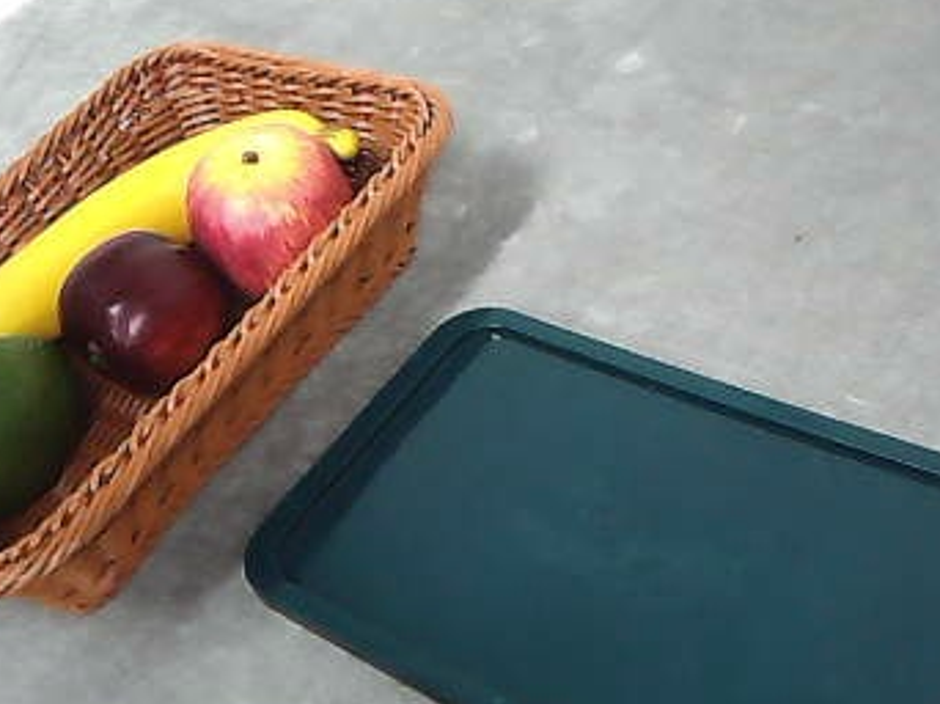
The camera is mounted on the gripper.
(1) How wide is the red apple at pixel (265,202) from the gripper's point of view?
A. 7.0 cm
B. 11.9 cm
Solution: A
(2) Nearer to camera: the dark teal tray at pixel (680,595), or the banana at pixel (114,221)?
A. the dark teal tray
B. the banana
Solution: A
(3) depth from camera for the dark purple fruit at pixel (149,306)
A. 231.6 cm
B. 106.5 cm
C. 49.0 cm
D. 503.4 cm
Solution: C
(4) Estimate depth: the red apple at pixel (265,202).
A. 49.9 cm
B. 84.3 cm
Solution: A
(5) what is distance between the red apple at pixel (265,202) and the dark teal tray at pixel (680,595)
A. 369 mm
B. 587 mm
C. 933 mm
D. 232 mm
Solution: D
